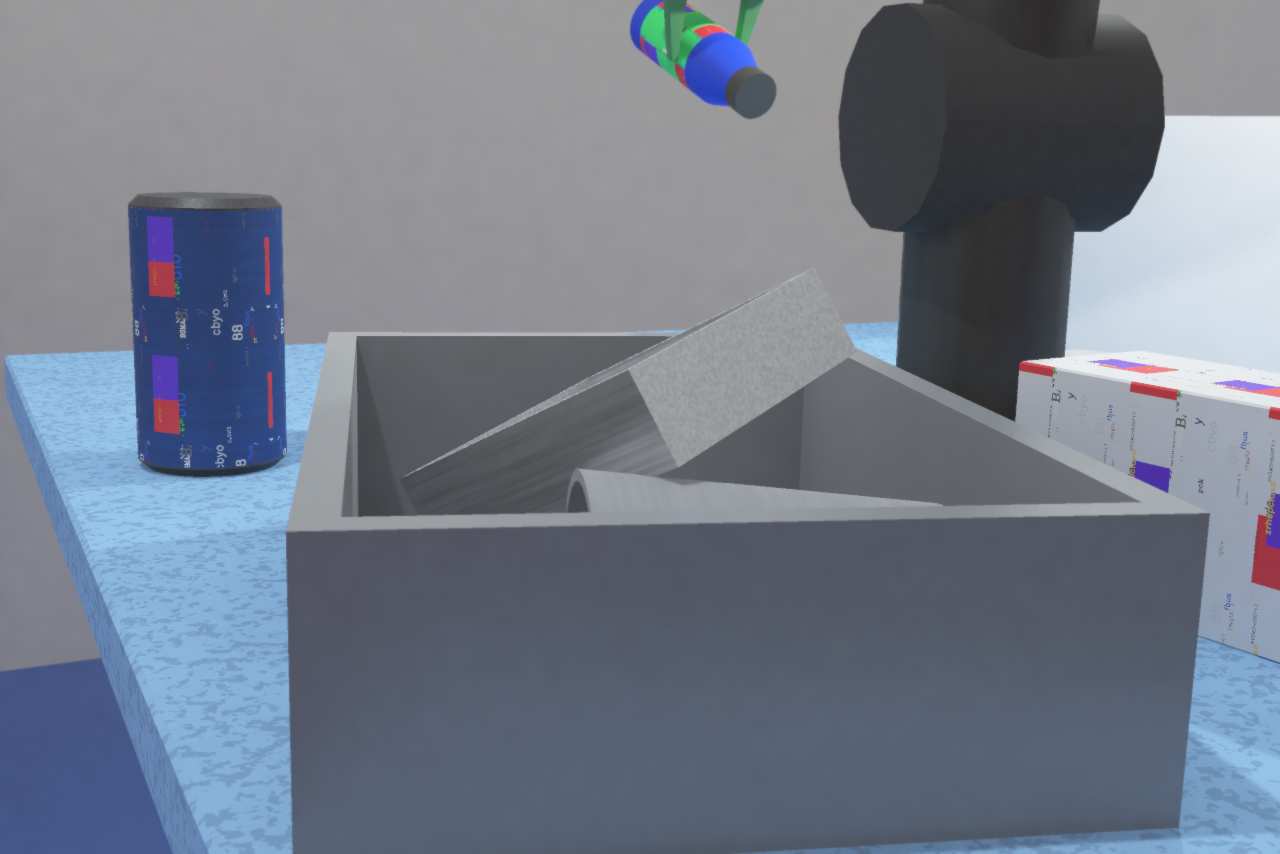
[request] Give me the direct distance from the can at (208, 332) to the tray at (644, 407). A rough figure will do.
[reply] 34 cm.
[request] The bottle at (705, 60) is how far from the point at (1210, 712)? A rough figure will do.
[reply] 63 cm.
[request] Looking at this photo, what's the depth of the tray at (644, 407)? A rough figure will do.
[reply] 38 cm.
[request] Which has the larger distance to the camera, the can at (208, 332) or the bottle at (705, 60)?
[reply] The bottle.
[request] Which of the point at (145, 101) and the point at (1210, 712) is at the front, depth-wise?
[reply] The point at (1210, 712).
